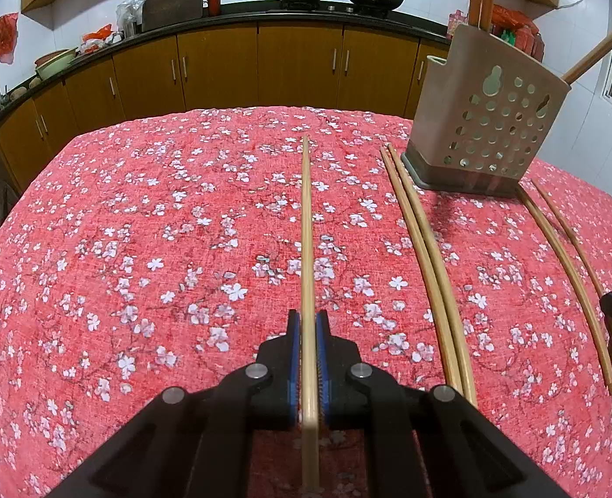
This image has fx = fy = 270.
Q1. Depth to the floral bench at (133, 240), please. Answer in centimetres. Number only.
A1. 15.8

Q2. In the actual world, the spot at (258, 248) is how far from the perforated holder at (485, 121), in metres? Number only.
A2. 0.196

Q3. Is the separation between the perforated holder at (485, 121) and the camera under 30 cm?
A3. yes

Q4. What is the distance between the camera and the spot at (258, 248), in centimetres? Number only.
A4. 15.9

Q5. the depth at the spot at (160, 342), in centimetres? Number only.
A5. 11.7

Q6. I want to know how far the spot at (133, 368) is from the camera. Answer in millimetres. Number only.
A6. 105

